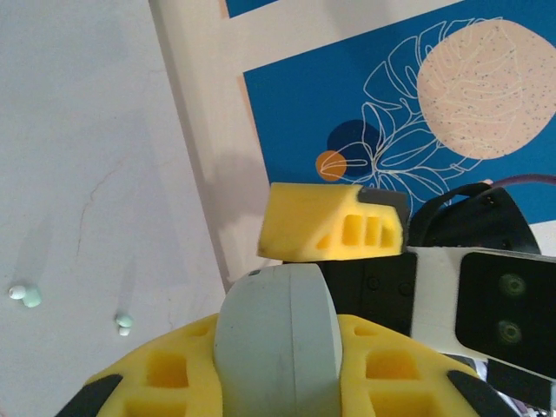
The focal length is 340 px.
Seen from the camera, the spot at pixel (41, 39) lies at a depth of 15.4 inches.
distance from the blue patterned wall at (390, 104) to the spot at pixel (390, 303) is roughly 22.5 inches
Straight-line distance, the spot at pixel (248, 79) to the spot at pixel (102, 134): 13.6 inches.
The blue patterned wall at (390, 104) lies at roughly 25.6 inches from the camera.
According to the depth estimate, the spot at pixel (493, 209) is 8.1 inches from the camera.
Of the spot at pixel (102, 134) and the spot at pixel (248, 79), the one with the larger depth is the spot at pixel (248, 79).
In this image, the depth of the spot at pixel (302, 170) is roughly 27.7 inches.
